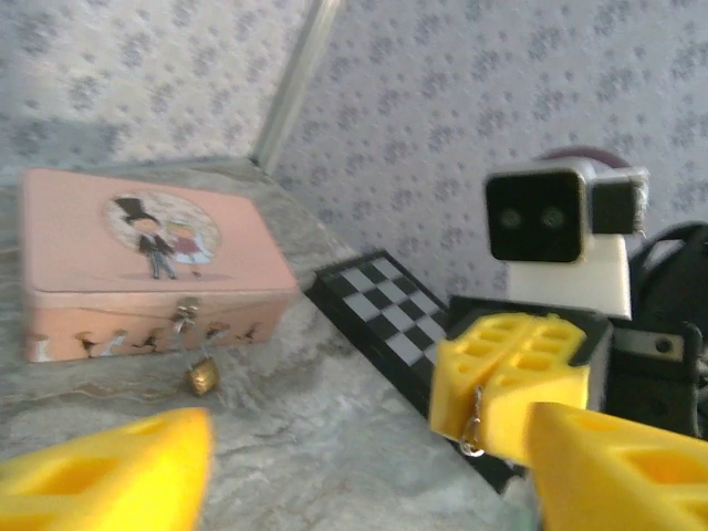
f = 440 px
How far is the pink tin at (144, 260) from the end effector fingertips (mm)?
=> 365 millimetres.
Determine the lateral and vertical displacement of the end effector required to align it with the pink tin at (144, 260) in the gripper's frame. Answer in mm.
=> Left by 202 millimetres, down by 94 millimetres.
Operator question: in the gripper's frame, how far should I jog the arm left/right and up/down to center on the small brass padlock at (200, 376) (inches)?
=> Left by 6.1 inches, down by 7.9 inches.
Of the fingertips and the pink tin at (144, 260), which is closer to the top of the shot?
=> The pink tin at (144, 260).
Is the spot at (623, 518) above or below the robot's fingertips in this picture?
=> Below.
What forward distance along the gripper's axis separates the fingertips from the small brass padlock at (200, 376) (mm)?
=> 255 millimetres.
